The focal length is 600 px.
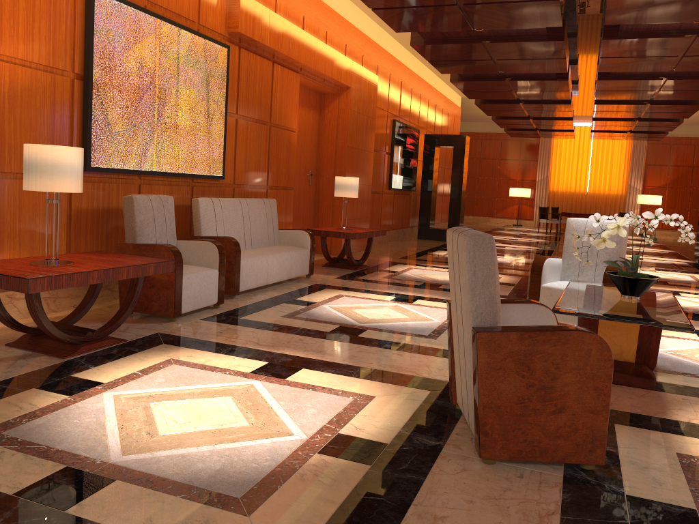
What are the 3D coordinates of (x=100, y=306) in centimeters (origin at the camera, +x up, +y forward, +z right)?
(-58, 513, -211)

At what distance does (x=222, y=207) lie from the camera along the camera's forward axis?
625 centimetres

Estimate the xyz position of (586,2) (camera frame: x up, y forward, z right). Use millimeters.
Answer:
(3608, 9265, 3634)

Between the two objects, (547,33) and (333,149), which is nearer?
(547,33)

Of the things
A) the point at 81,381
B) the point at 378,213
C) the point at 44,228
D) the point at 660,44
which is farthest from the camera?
the point at 378,213

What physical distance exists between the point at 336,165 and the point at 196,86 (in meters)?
4.04

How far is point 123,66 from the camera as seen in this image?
5117 millimetres

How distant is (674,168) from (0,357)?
24.0 metres

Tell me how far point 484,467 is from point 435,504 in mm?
413

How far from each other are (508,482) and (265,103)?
5995 millimetres

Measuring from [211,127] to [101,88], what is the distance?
62.0 inches

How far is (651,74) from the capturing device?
10.4 metres

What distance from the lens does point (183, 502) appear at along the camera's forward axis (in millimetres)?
2097

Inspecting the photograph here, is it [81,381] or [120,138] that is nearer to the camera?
[81,381]

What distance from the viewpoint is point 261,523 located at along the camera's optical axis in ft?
6.55

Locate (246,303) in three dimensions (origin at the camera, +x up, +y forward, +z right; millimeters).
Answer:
(-610, 5578, -947)

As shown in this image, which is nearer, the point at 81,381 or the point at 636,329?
the point at 81,381

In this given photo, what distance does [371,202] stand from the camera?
1163cm

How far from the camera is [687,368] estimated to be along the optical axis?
13.9ft

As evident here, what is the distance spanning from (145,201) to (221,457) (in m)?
3.00

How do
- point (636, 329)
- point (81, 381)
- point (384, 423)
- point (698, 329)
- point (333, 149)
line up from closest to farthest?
point (384, 423), point (81, 381), point (636, 329), point (698, 329), point (333, 149)

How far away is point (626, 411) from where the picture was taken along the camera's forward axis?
328 cm

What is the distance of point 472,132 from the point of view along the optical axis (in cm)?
2530
